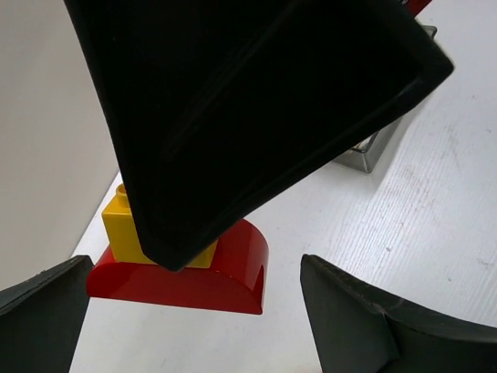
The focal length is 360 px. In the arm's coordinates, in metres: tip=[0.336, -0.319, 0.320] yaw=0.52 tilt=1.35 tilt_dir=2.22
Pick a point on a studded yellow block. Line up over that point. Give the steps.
Studded yellow block: at (117, 216)
Where the gripper would land: (335, 336)
Gap right in the picture: about 0.009 m, after correcting for the viewing angle (in raw pixels, the point is left of the landing spot)
Gap up in the picture: about -0.004 m
Picture right, in the arm's axes = (cos(yaw), sin(yaw)) = (cos(0.52), sin(0.52)) = (0.868, 0.497)
Picture up, in the arm's axes = (-sin(yaw), cos(yaw)) = (-0.497, 0.868)
Move = gap right * picture right + gap up * picture up = 0.009 * (0.868, 0.497) + (-0.004) * (-0.497, 0.868) = (0.010, 0.001) m
New position = tip + move = (0.336, -0.319) + (0.010, 0.001) = (0.346, -0.318) m
Distance to move = sqrt(0.010^2 + 0.001^2) = 0.010 m
Lined up before moving (within 0.02 m)? 0.010 < 0.02, so yes
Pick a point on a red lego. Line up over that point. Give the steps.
Red lego: at (230, 286)
Where the gripper would land: (335, 336)
Gap right in the picture: about 0.027 m, after correcting for the viewing angle (in raw pixels, the point is left of the landing spot)
Gap up in the picture: about -0.019 m, after correcting for the viewing angle (in raw pixels, the point is above the landing spot)
Picture right, in the arm's axes = (cos(yaw), sin(yaw)) = (cos(0.52), sin(0.52)) = (0.868, 0.497)
Picture up, in the arm's axes = (-sin(yaw), cos(yaw)) = (-0.497, 0.868)
Move = gap right * picture right + gap up * picture up = 0.027 * (0.868, 0.497) + (-0.019) * (-0.497, 0.868) = (0.033, -0.003) m
New position = tip + move = (0.336, -0.319) + (0.033, -0.003) = (0.369, -0.322) m
Distance to move = sqrt(0.033^2 + (-0.003)^2) = 0.033 m
Lined up before moving (within 0.02 m)? 0.033 >= 0.02, so no
